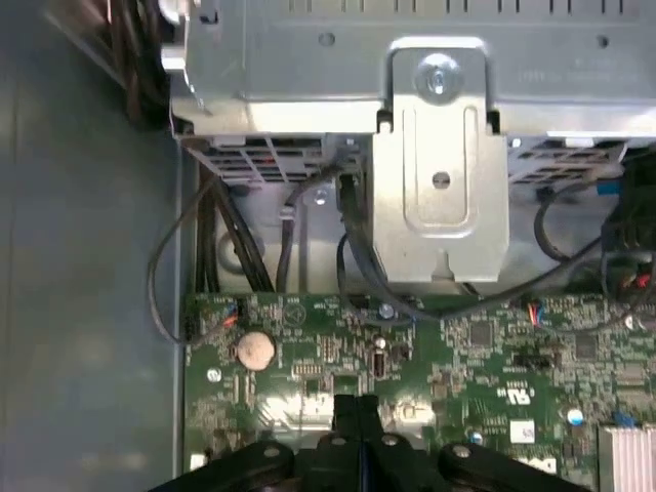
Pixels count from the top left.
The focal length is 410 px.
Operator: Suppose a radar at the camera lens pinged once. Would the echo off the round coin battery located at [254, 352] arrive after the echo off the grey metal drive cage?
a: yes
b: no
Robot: a
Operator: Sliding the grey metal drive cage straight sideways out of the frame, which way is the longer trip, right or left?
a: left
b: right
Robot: a
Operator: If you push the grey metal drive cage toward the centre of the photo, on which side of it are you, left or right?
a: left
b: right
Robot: b
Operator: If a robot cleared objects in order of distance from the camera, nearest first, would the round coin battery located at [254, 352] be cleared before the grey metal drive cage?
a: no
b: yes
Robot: a
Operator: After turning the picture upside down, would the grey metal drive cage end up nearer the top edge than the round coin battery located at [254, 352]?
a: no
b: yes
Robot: a
